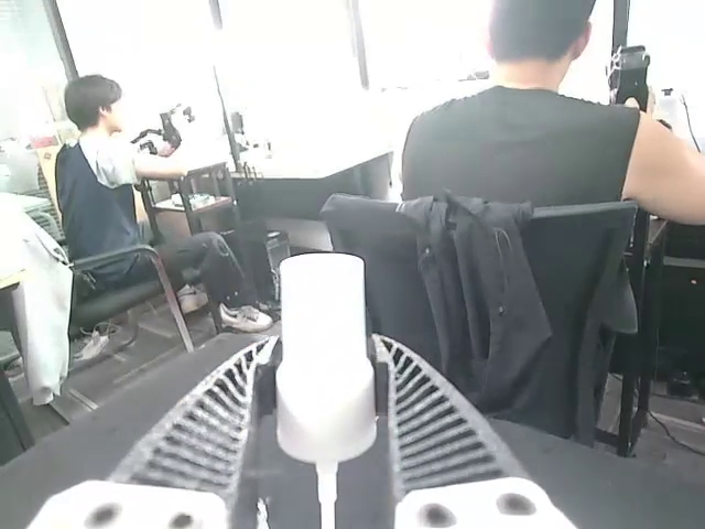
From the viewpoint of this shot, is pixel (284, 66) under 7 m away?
yes
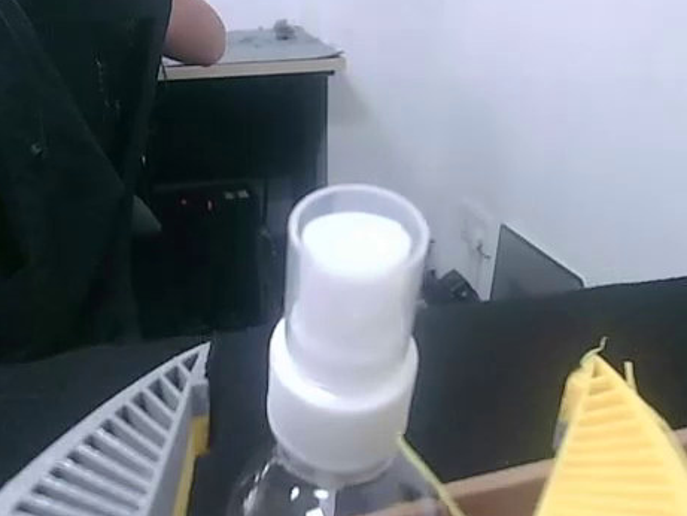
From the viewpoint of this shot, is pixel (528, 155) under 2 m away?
yes
